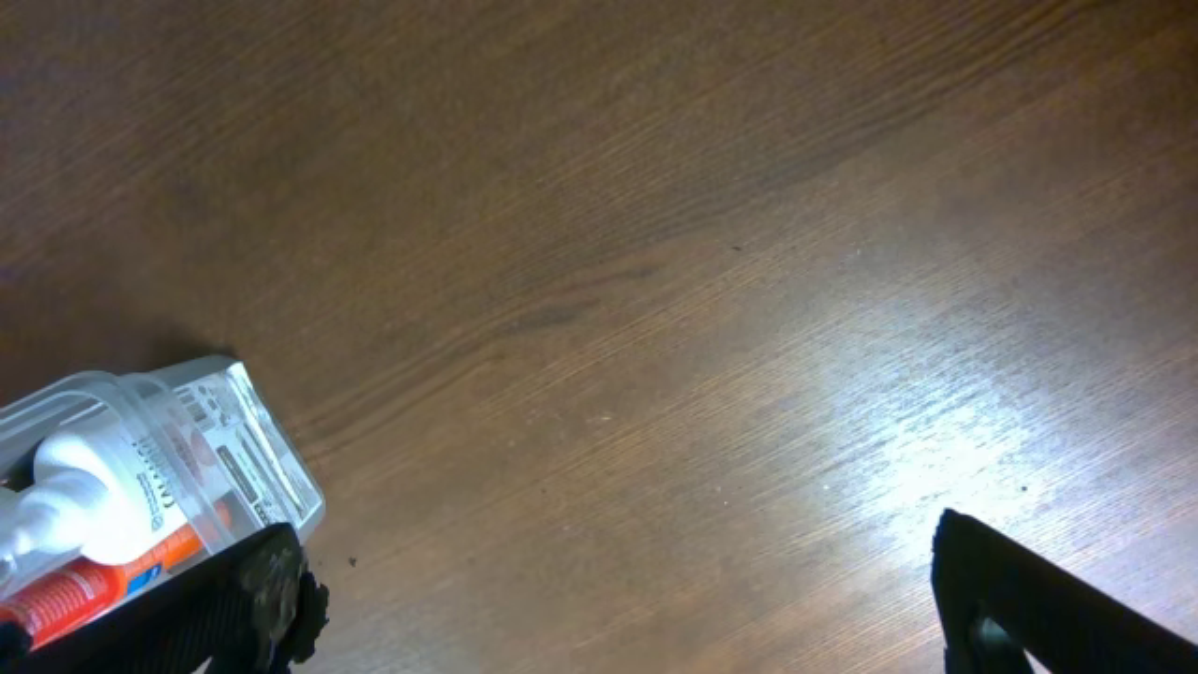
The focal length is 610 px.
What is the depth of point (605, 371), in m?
0.341
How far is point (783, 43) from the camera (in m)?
0.308
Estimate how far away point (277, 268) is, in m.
0.329
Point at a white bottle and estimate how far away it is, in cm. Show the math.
Location: (98, 508)
Edge pixels: (51, 436), (103, 564)
Size in the image = √((103 − 51)² + (564 − 436)²) = 138 px
True size ≈ 5.8 cm
Depth = focal length × true size / size in the image = 610 × 5.8 / 138 = 25.6 cm
